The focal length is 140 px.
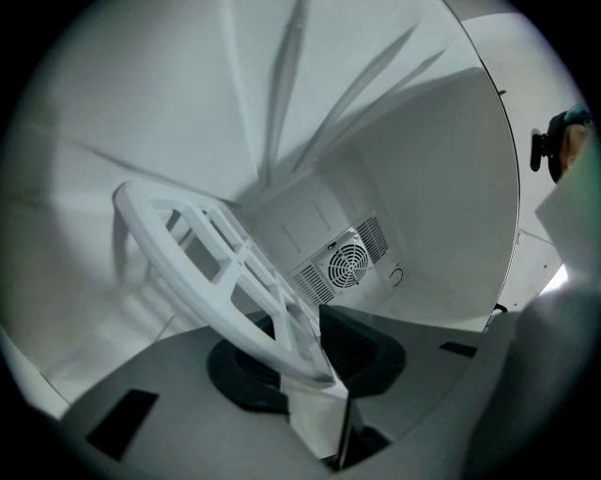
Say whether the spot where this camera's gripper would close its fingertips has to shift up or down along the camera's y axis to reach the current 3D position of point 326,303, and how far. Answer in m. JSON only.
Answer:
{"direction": "down", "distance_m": 0.065}

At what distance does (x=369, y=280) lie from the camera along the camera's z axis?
255 millimetres

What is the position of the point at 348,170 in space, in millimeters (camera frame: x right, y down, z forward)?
(75, -107, 204)

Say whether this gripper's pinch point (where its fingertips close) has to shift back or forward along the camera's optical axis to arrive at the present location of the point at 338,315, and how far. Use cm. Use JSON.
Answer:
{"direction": "back", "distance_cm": 3.4}

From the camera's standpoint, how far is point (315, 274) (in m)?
0.224

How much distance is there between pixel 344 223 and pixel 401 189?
0.342 ft

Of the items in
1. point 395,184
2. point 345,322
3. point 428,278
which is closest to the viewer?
point 345,322

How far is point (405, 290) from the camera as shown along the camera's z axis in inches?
10.80

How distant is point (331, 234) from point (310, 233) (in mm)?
35

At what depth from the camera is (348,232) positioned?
0.732 ft

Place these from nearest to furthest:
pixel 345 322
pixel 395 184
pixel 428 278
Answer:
pixel 345 322, pixel 395 184, pixel 428 278

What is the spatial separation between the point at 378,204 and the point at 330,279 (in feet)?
0.513

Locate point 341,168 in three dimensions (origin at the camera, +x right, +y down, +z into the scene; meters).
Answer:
(0.062, -0.108, 0.201)

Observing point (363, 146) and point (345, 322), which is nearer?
point (345, 322)

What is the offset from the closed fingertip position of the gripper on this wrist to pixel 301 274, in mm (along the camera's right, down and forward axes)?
(-7, 4, 109)

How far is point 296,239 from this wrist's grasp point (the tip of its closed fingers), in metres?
0.110

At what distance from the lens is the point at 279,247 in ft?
0.666

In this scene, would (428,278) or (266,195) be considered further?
(428,278)

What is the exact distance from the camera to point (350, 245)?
0.743 ft

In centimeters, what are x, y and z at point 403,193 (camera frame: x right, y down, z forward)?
(15.6, -6.8, 18.4)

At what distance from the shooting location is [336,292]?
0.241 meters

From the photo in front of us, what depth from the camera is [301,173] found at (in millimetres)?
188

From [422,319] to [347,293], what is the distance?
164 millimetres

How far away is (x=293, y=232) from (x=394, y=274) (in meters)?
0.240

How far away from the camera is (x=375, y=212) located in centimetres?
22.8

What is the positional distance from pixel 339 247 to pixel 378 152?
0.157m

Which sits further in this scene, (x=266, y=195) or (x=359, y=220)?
(x=359, y=220)
